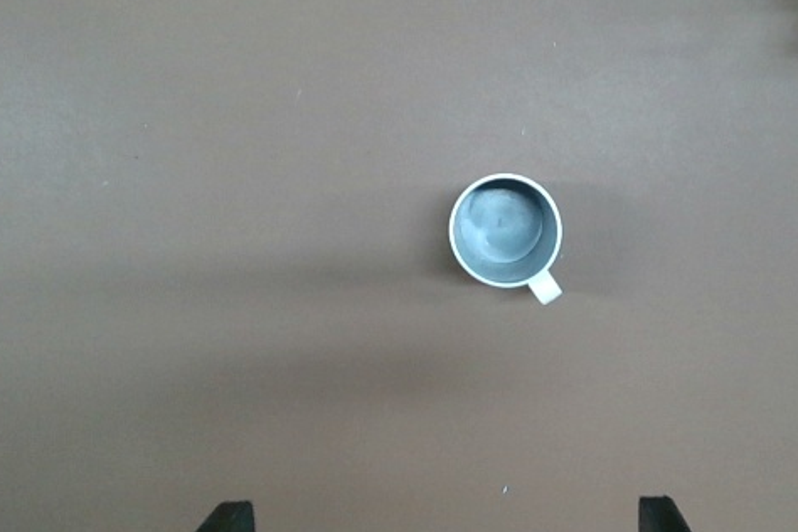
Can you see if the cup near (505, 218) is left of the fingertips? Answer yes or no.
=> No
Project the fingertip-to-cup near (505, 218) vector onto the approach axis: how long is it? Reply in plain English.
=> The remaining forward travel before the fingers are even with the cup near (505, 218) is 40.1 cm.
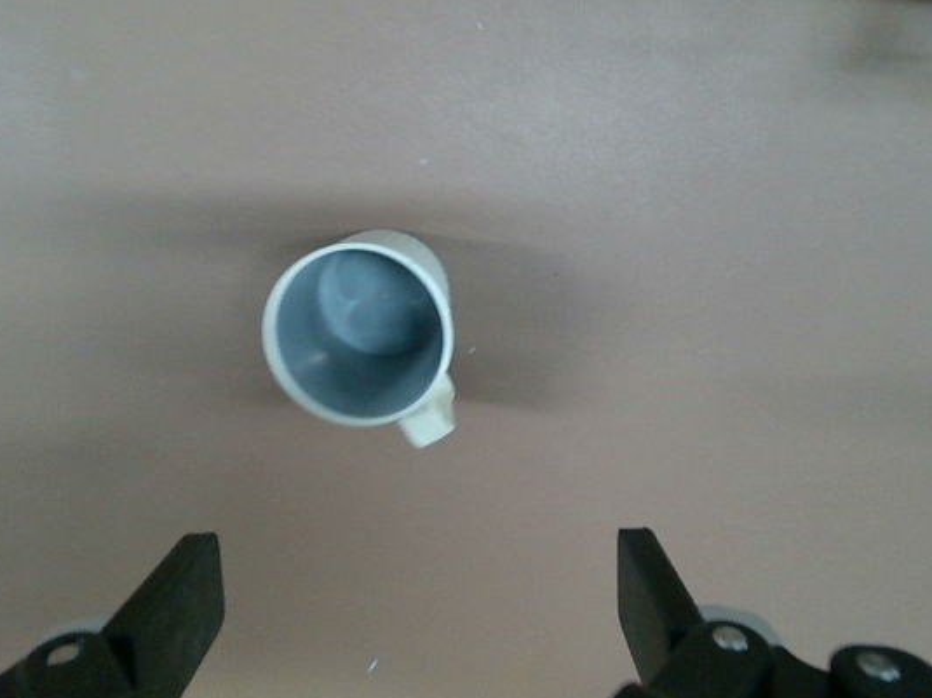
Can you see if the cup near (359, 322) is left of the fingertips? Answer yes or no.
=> Yes
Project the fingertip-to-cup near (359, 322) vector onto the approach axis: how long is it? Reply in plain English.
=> The remaining forward travel before the fingers are even with the cup near (359, 322) is 22.3 cm.
